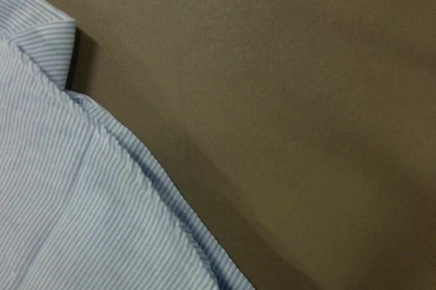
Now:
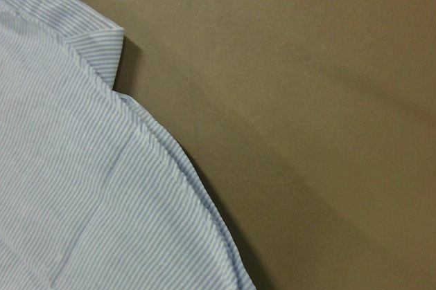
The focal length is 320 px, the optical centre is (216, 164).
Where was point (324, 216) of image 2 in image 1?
[341, 247]
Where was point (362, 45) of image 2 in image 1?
[388, 38]
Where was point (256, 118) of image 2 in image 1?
[258, 128]
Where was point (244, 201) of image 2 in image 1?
[244, 227]
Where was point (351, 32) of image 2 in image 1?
[373, 23]
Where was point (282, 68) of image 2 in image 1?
[288, 67]
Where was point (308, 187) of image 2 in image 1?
[321, 212]
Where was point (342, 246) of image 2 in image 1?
[364, 284]
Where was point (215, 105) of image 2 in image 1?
[208, 113]
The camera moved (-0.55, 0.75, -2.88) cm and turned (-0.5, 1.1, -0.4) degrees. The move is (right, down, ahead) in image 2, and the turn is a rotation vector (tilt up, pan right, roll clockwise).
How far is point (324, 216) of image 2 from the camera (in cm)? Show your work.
Same point in image 1: (341, 247)
Lens distortion: small
With the camera's turn undone = (341, 247) rotated by (0.5, -1.1, 0.4) degrees = (333, 244)
Disparity in y = 244 − 216 = 28 px
Pixels from centre = 244 − 164 = 80 px
Depth = (focal length × move down − pixels from centre × move ahead) / disparity = (320 × 0.75 − 80 × (-2.88)) / 28 = (240 − (-230.4)) / 28 = 470.4 / 28 = 16.8 cm
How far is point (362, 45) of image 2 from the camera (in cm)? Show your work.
Same point in image 1: (388, 38)
Lens distortion: small
With the camera's turn undone = (388, 38) rotated by (0.5, -1.1, 0.4) degrees = (382, 37)
Disparity in x = 382 − 362 = 20 px
Pixels from centre = 382 − 216 = 166 px
Depth = (focal length × move right − pixels from centre × move ahead) / disparity = (320 × (-0.55) − 166 × (-2.88)) / 20 = (-176 − (-478.08)) / 20 = 302.08 / 20 = 15.1 cm
